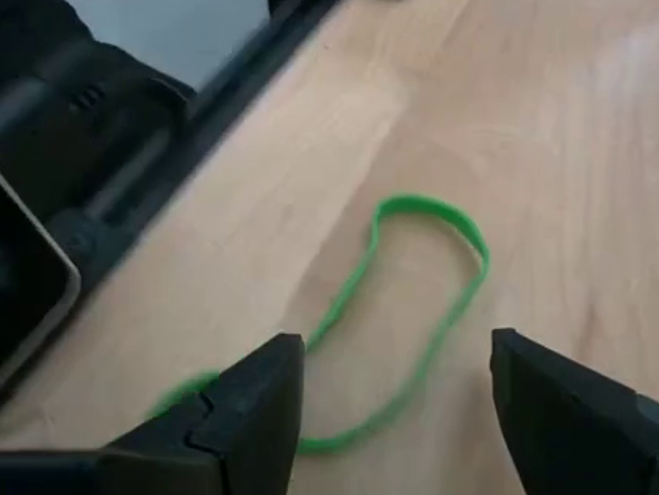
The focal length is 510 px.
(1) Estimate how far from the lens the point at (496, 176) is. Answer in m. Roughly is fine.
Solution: 0.15
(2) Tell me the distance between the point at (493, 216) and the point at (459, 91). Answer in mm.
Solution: 53
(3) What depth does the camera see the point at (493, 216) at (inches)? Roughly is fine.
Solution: 5
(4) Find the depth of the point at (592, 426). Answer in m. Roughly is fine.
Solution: 0.06
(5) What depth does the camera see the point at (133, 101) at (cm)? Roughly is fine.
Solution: 14
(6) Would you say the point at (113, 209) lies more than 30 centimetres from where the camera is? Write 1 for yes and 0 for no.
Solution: 0
